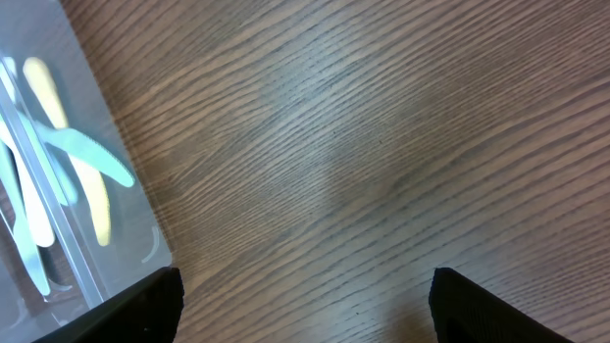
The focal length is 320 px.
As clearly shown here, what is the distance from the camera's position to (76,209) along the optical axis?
28.9cm

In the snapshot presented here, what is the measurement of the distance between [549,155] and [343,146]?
0.479 ft

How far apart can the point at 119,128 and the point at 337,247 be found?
21.9cm

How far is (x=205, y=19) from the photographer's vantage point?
0.253 meters

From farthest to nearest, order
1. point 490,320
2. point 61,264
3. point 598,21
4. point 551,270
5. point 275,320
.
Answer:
point 61,264 > point 275,320 > point 551,270 > point 598,21 > point 490,320

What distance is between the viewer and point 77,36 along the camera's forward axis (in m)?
0.274

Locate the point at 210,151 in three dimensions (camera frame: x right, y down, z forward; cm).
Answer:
(-8.0, -1.7, 26.9)

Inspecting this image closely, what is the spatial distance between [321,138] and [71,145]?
0.217 meters

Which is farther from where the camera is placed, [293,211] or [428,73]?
[293,211]

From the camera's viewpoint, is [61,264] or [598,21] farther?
[61,264]

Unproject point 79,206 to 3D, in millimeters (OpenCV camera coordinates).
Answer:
(-206, 32, 287)

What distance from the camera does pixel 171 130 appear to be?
27.3cm

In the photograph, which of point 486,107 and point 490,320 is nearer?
point 490,320

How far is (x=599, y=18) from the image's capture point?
209 mm

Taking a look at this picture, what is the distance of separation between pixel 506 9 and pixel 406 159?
0.399 feet

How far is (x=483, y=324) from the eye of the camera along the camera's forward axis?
6.8 centimetres

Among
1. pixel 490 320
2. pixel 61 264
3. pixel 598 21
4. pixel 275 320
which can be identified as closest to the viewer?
pixel 490 320

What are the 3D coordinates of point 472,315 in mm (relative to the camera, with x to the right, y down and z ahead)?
(38, 33, 73)

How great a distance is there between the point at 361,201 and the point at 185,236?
160mm

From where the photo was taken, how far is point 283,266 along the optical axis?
0.900ft

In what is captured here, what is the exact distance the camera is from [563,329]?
0.796 feet

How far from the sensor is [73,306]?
0.320 m

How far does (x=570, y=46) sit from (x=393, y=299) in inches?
8.76
